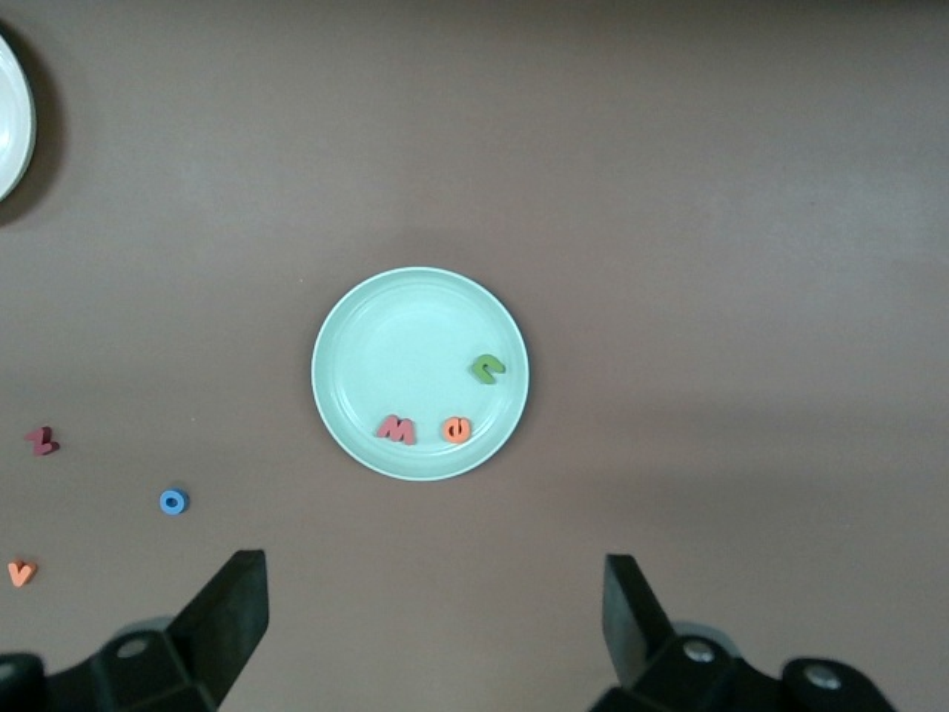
Please report the left/right offset of the blue plate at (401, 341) from the gripper.
Left by 6 cm
how far up or down should you move the gripper, in its own frame, to line up on the blue plate?
Up by 3 cm
From the tips of the fingers, how far forward along the approach axis is the blue plate?
38 cm
